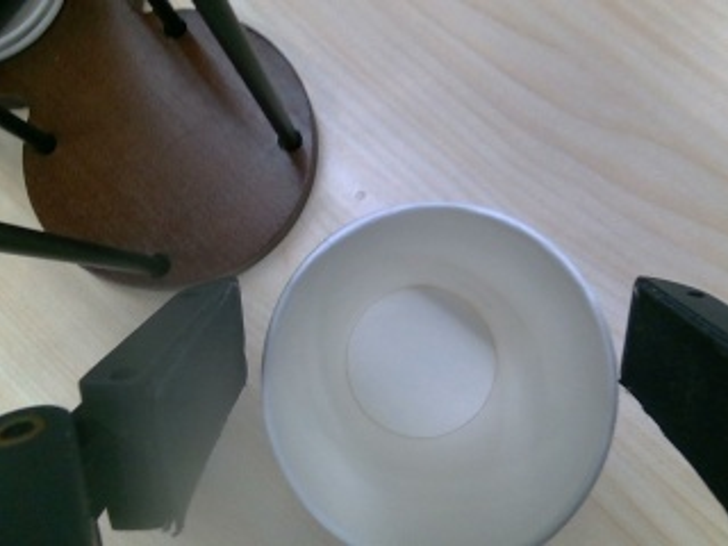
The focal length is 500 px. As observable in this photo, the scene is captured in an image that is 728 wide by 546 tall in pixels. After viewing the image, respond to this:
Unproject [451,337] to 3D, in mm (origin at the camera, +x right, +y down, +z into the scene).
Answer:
(31, 23, 175)

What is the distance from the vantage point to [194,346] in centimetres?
7.6

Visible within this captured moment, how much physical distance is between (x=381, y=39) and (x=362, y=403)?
138 mm

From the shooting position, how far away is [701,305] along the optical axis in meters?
0.080

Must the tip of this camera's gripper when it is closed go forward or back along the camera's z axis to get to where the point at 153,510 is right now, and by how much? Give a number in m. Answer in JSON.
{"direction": "back", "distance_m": 0.043}

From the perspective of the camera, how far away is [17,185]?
19.6cm

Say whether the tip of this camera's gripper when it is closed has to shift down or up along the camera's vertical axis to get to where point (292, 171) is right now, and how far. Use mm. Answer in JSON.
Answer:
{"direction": "up", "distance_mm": 42}

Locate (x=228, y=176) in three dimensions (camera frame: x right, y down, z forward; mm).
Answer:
(-48, -34, 178)

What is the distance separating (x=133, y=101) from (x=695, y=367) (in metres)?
0.192

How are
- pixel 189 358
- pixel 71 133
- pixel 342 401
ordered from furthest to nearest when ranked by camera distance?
pixel 71 133 → pixel 342 401 → pixel 189 358

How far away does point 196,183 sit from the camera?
0.587 feet

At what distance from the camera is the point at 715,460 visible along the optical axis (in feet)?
0.234

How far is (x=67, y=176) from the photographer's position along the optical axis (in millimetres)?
183

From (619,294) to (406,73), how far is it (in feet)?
0.377

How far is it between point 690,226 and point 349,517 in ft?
0.515

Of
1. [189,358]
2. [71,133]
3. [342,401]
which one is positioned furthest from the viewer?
[71,133]

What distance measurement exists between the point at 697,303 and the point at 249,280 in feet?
0.469

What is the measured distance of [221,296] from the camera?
0.089 metres

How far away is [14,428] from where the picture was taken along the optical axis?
6.3cm

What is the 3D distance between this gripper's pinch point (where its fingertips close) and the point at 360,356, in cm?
7.1

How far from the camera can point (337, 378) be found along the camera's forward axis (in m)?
0.164

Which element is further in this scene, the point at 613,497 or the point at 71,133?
the point at 71,133

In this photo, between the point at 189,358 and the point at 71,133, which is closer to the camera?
the point at 189,358

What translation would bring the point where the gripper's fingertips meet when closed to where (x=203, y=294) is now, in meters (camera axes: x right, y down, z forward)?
(-0.044, -0.002, -0.021)

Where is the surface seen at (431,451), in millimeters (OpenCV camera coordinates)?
(22, 58, 160)

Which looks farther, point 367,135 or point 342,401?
point 367,135
